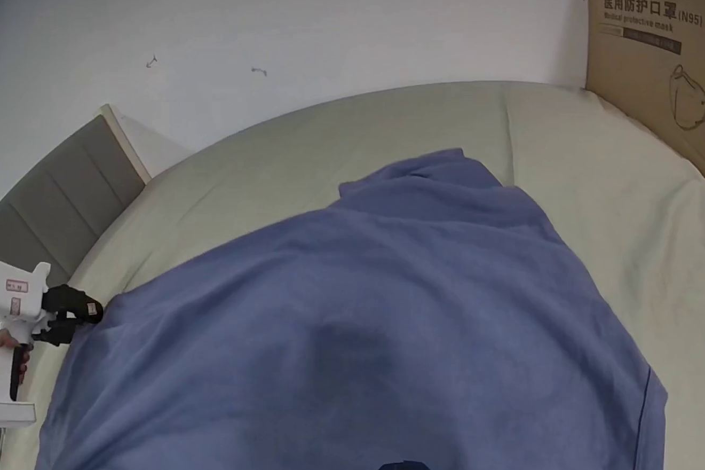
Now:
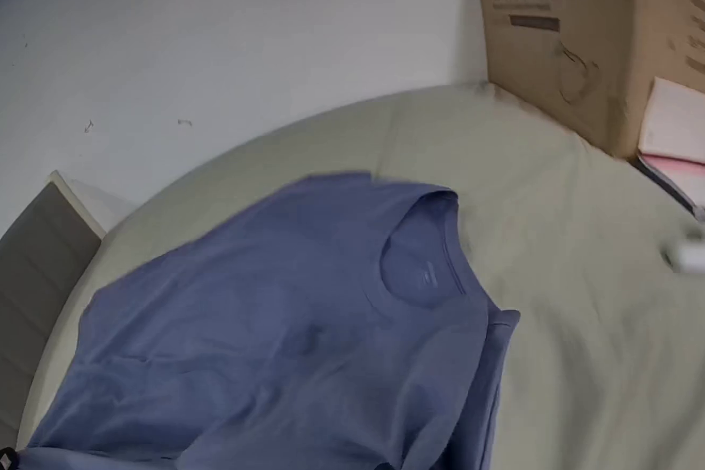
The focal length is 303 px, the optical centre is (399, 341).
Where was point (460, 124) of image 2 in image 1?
[578, 124]
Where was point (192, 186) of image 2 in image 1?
[259, 137]
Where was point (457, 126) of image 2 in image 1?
[576, 125]
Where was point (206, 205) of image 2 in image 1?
[279, 154]
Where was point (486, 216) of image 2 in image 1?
[642, 226]
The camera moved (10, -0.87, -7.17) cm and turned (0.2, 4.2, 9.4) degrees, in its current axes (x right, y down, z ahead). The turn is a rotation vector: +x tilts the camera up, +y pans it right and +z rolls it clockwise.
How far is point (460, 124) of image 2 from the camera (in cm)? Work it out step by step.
In image 1: (578, 124)
Lens distortion: too large to triangulate
Depth by eye ≈ 46.0 cm
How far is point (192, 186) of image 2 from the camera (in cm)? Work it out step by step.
In image 1: (259, 137)
Lens distortion: too large to triangulate
Depth by eye ≈ 62.0 cm
